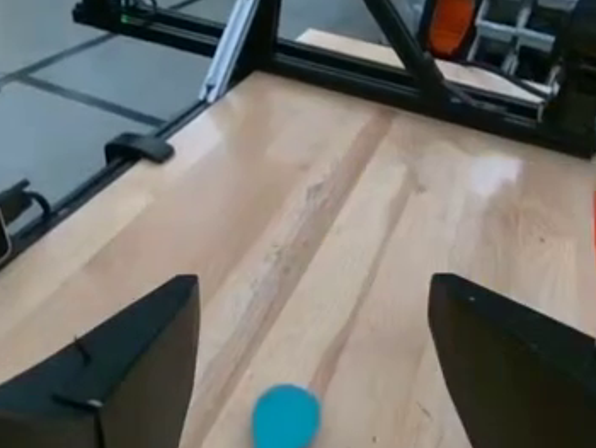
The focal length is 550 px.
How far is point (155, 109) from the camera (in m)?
2.24
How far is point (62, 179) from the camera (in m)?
1.81
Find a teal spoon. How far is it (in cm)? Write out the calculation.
Pixel: (285, 425)
Edges: (254, 443), (307, 446)
Size in pixels = √((307 - 254)² + (446 - 443)²) = 53 px
Actual size ≈ 2.8 cm
Depth = focal length × actual size / size in pixels = 550 × 2.8 / 53 = 29.1 cm
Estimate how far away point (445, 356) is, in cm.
9.9
